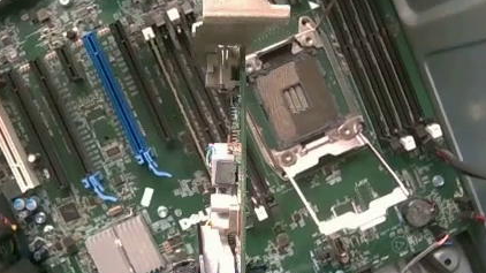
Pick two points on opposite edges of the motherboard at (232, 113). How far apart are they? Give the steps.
Real size ≈ 31.0 cm
Endpoints: (6, 202), (406, 45)
Size in pixels = sqrt((406 - 6)^2 + (202 - 45)^2) = 430 px
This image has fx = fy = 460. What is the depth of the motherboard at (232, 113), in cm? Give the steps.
Depth = focal length * real size / size in pixels = 460 * 31.0 / 430 = 33.2 cm
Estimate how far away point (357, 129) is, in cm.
32.6
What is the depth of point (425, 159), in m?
0.334
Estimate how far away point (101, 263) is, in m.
0.319
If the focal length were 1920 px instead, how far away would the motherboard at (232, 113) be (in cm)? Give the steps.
Depth = focal length * real size / size in pixels = 1920 * 31.0 / 430 = 138.4 cm
